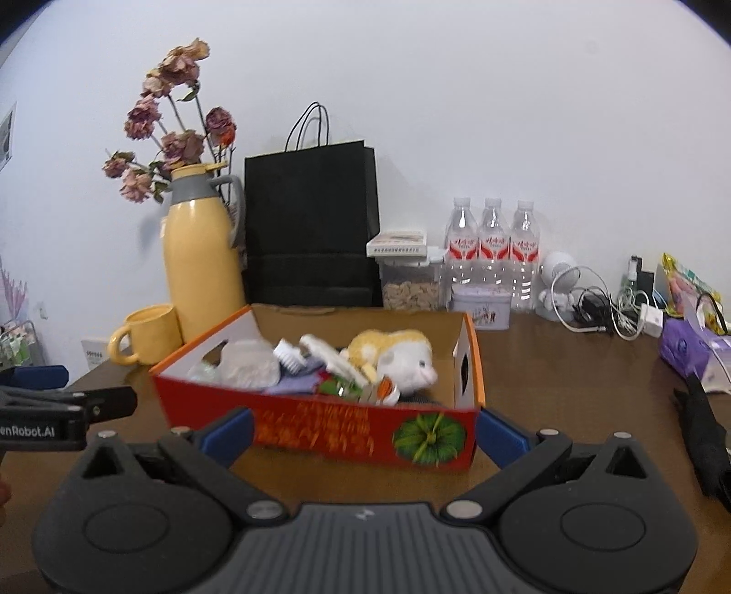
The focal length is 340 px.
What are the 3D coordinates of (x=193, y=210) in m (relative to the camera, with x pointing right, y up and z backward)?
(-0.288, 0.198, -0.491)

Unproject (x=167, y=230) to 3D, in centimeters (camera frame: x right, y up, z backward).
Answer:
(-34.4, 17.3, -50.0)

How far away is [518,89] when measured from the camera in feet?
1.673

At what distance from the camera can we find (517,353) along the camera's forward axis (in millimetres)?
482

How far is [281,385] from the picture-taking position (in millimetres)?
354

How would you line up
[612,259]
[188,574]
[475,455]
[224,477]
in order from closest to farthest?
[188,574] < [224,477] < [475,455] < [612,259]

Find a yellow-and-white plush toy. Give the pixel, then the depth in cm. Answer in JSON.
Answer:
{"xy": [397, 354], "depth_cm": 34.4}

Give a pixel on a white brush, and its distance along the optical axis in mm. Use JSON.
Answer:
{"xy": [290, 354], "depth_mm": 365}

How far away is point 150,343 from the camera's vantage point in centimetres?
47.9

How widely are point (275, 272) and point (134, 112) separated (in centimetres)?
44.0

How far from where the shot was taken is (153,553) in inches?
1.47

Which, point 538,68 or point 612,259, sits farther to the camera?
point 612,259

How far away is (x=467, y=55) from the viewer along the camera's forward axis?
1.651 feet

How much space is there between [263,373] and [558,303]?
569mm

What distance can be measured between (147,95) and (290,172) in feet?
1.160

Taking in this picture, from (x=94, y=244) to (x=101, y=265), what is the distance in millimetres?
81

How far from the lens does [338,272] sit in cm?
61.5

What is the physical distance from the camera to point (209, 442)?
3.71 inches

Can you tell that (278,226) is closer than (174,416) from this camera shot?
No
